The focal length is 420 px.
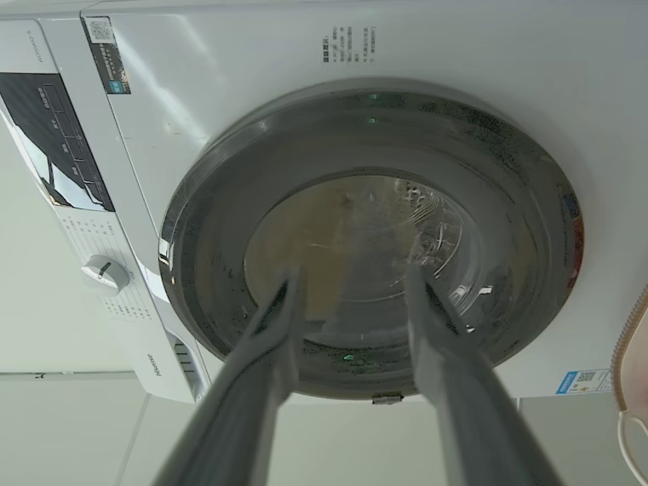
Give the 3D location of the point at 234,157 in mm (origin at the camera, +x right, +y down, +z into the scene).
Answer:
(-81, -78, 392)

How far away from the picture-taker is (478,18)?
0.359m

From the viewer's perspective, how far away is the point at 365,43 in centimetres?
37.4

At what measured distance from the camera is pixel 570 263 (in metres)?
0.469

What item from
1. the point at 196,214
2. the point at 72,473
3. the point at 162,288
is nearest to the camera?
the point at 196,214

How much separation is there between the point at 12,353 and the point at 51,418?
25.9 centimetres

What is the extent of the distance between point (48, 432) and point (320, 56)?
1618mm

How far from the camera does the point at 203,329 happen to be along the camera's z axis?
0.564 metres

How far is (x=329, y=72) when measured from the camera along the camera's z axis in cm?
39.0

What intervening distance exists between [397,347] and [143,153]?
16.78 inches

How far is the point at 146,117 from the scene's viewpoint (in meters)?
0.424

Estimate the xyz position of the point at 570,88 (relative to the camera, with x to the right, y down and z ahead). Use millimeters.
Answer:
(236, -149, 392)

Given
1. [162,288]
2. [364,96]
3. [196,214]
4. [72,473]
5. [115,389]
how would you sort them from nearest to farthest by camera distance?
1. [364,96]
2. [196,214]
3. [162,288]
4. [72,473]
5. [115,389]

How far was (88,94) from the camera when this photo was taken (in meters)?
0.414

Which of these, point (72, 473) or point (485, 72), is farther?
point (72, 473)

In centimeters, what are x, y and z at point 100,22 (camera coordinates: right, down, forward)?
(-19.1, -18.9, 37.4)

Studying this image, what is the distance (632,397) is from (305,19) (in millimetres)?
601

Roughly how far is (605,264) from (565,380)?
267mm

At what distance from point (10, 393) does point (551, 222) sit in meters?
1.877

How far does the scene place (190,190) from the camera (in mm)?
417

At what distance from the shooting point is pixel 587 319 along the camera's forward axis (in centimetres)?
58.7

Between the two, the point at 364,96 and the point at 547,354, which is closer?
the point at 364,96
